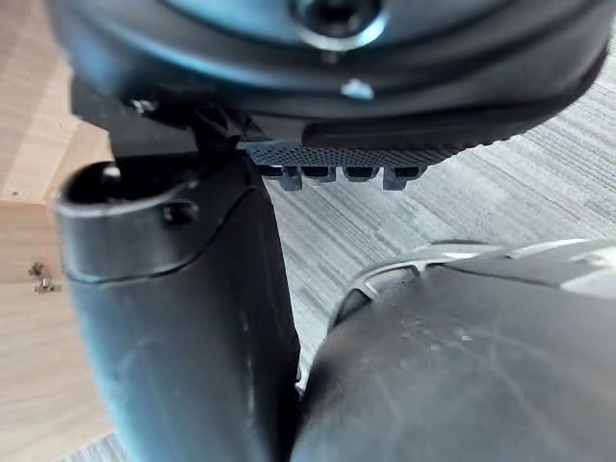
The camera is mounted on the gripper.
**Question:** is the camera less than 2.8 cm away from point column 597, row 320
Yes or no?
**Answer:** no

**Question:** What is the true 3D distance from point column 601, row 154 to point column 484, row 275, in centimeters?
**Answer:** The estimated distance from point column 484, row 275 to point column 601, row 154 is 58.6 cm.

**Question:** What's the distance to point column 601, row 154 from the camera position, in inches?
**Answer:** Point column 601, row 154 appears at a camera distance of 18.4 in.

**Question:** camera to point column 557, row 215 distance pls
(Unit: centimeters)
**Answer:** Seen from the camera, point column 557, row 215 lies at a depth of 48.8 cm.

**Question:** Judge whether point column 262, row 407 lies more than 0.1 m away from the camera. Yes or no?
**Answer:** no

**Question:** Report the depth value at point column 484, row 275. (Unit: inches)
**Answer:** Looking through the camera, point column 484, row 275 is about 3.3 in away.

